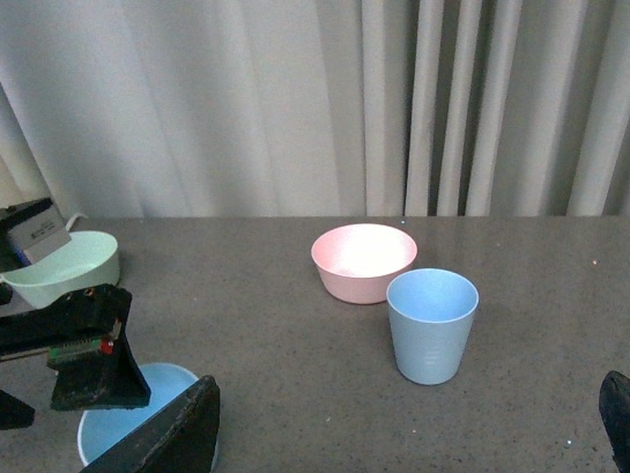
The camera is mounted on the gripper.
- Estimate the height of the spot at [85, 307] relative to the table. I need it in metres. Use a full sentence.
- Relative to the table, the height of the spot at [85, 307] is 0.158 meters.
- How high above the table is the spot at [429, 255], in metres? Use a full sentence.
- The spot at [429, 255] is 0.000 meters above the table.
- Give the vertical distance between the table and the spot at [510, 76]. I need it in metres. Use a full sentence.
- The spot at [510, 76] is 0.200 meters above the table.
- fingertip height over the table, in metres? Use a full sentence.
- The tool tip's height over the table is 0.229 meters.
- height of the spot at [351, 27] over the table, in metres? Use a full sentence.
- Measured up from the table, the spot at [351, 27] is at 0.258 meters.
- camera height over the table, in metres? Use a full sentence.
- The lens's height over the table is 0.303 meters.
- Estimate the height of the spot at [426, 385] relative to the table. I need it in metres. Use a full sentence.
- Measured up from the table, the spot at [426, 385] is at 0.000 meters.
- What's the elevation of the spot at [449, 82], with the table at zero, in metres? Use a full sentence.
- Relative to the table, the height of the spot at [449, 82] is 0.193 meters.
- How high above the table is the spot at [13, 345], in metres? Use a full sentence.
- Measured up from the table, the spot at [13, 345] is at 0.145 meters.
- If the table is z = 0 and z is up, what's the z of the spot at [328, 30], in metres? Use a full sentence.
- The spot at [328, 30] is 0.255 meters above the table.
